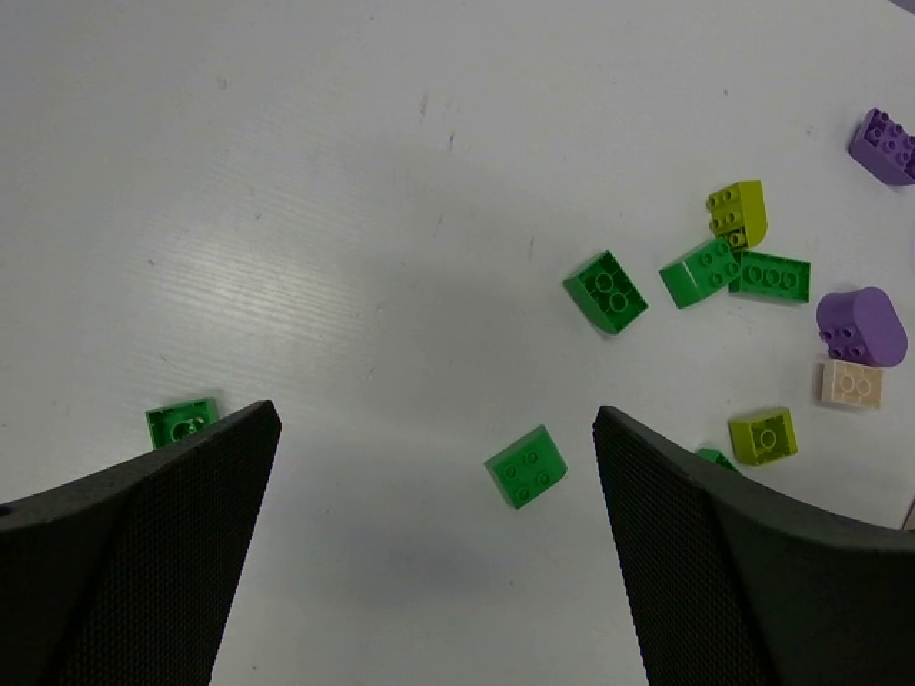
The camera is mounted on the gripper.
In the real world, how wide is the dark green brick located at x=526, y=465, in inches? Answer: 1.8 inches
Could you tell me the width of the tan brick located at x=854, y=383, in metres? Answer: 0.032 metres
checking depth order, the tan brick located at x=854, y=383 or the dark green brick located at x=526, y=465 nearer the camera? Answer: the dark green brick
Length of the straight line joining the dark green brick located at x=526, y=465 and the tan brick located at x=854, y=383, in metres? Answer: 0.265 metres
